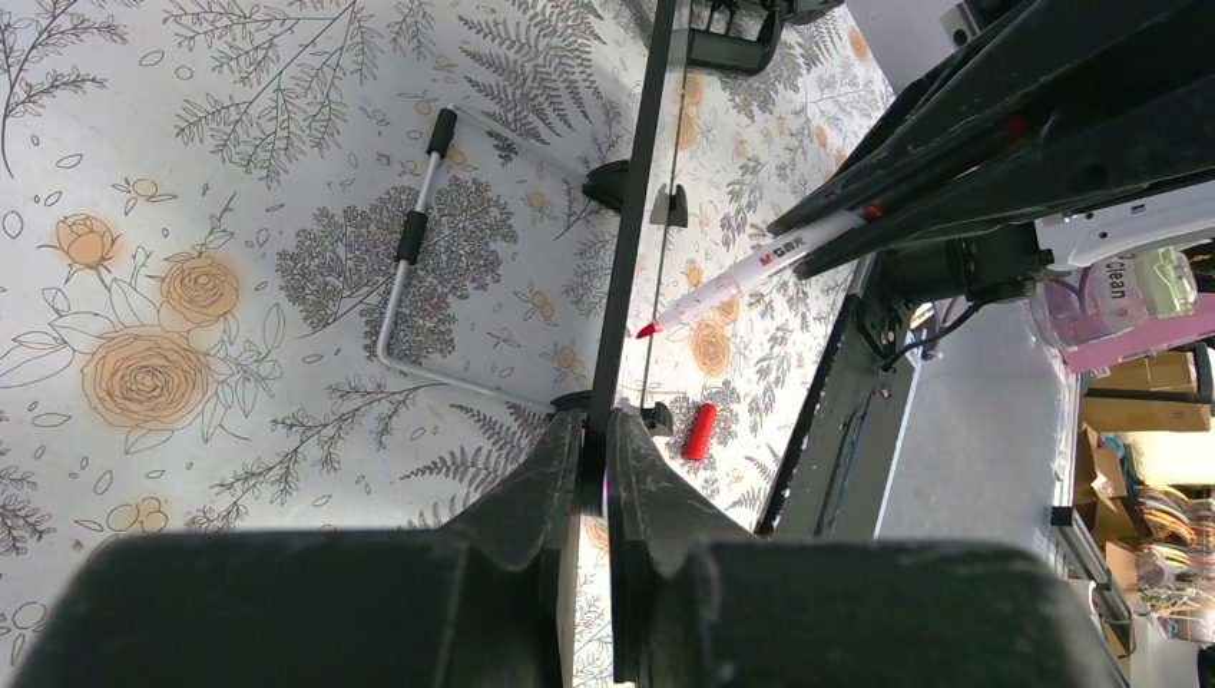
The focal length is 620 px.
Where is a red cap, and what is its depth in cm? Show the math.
Location: (698, 430)
Endpoints: (691, 460), (710, 404)
Size in the image = √((710 - 691)² + (460 - 404)²) = 59 px
Physical size ≈ 4.1 cm
Distance from the camera = focal length × physical size / size in the image = 620 × 4.1 / 59 = 43.1 cm
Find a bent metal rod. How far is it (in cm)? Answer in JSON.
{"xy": [391, 307], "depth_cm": 29.7}
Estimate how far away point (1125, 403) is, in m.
2.12
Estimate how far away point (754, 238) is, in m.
0.50
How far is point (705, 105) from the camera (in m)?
0.49
